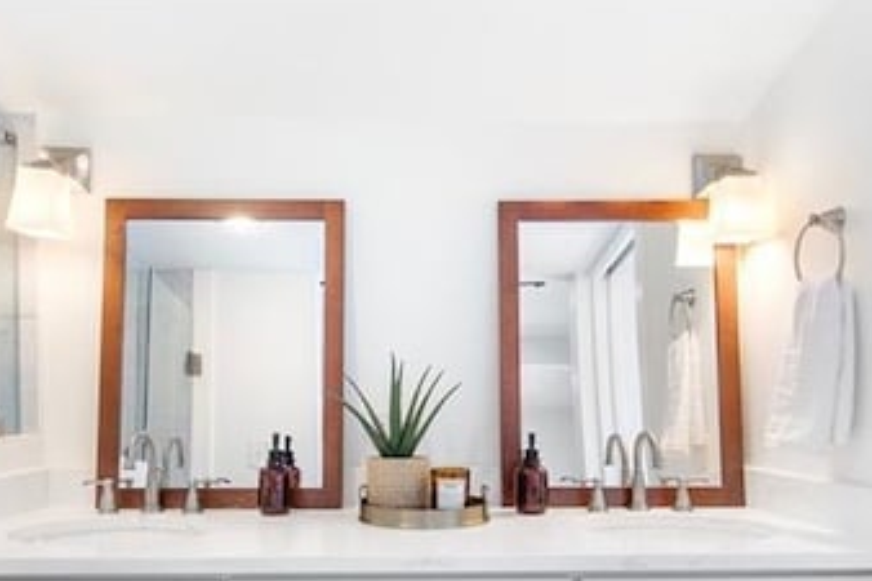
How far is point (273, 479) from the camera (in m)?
2.121
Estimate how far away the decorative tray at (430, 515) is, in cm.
195.7
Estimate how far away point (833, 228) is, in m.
1.809
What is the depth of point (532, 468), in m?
2.158
